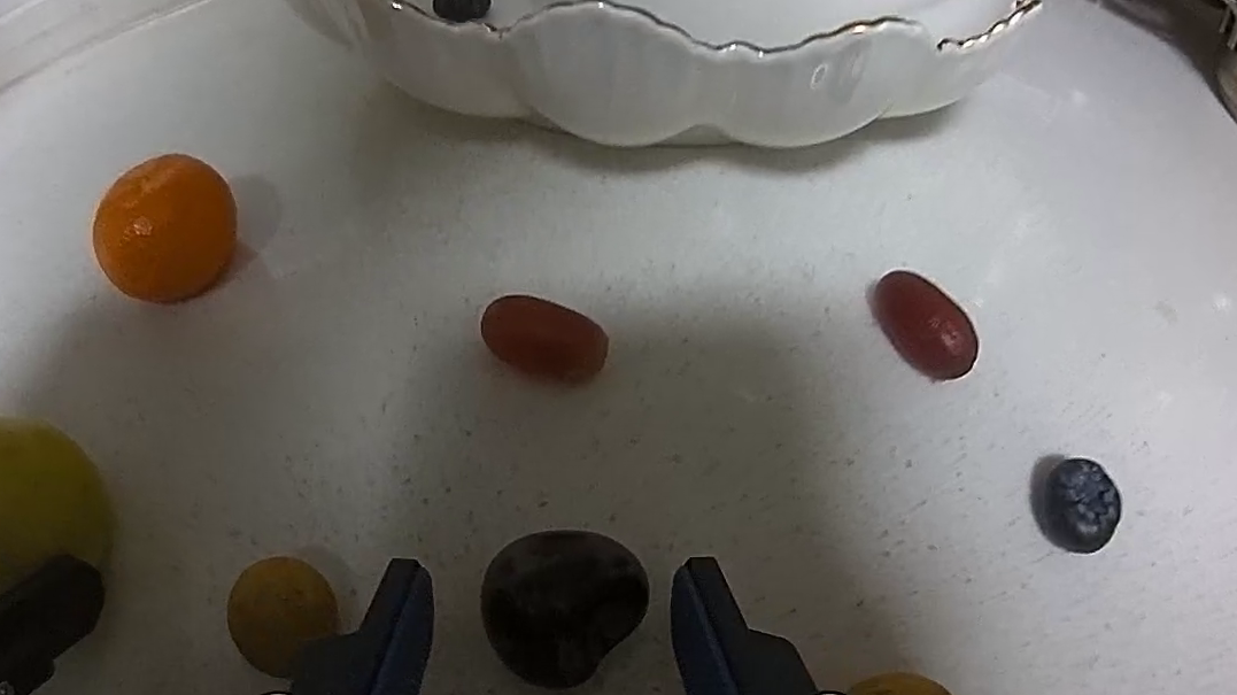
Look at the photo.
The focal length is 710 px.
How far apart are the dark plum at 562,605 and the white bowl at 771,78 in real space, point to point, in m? 0.120 metres
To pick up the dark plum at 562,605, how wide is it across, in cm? 2.9 centimetres
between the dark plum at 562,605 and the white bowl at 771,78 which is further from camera the white bowl
